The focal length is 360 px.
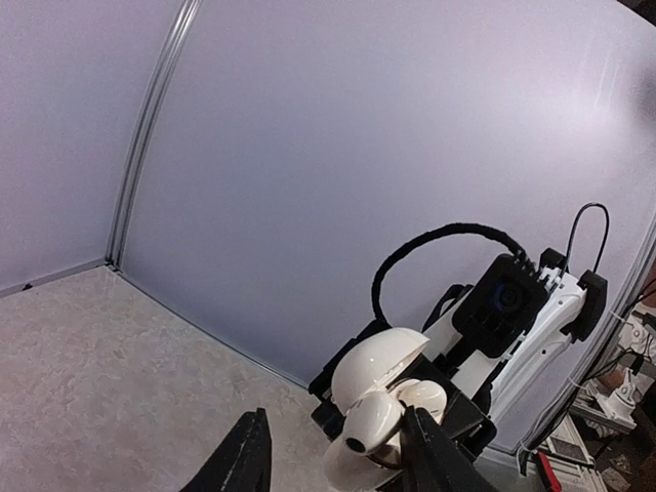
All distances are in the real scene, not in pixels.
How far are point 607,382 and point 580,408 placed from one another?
0.660ft

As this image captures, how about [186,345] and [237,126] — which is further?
[237,126]

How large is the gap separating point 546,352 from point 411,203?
1.061ft

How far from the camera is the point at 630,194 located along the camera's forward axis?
1.611 feet

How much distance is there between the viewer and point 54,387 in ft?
1.222

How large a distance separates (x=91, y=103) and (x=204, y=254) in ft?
1.256

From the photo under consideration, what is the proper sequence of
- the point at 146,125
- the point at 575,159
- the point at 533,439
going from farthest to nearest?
1. the point at 146,125
2. the point at 533,439
3. the point at 575,159

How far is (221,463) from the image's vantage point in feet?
0.214

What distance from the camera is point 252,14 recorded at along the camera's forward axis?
60.5 cm

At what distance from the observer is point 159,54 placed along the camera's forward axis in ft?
2.088

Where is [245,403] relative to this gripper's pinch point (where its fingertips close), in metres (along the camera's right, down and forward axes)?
(-0.134, 0.199, 0.438)

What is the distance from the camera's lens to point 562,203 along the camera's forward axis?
532mm

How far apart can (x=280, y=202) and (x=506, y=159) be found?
0.407m

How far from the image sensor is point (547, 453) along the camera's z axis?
0.646 m

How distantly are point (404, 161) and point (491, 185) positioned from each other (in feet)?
0.504

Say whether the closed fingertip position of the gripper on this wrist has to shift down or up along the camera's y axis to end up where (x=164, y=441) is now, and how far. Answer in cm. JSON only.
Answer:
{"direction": "down", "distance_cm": 20.5}

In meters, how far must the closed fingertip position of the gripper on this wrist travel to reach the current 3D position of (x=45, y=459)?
0.420

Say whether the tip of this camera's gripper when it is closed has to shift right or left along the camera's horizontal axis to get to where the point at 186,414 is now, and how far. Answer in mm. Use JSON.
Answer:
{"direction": "left", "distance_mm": 207}

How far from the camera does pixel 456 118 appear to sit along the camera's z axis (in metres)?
0.555

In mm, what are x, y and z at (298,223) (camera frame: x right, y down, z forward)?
(-54, -41, 654)

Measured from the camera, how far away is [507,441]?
626 millimetres

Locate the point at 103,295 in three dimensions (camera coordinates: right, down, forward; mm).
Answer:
(-444, 97, 614)

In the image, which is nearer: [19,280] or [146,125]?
[19,280]

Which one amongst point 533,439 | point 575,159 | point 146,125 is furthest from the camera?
point 146,125

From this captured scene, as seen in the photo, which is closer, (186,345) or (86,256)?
(186,345)

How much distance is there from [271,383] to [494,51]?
699 mm

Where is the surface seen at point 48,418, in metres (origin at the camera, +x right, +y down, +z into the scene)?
(-0.355, 0.218, 0.325)
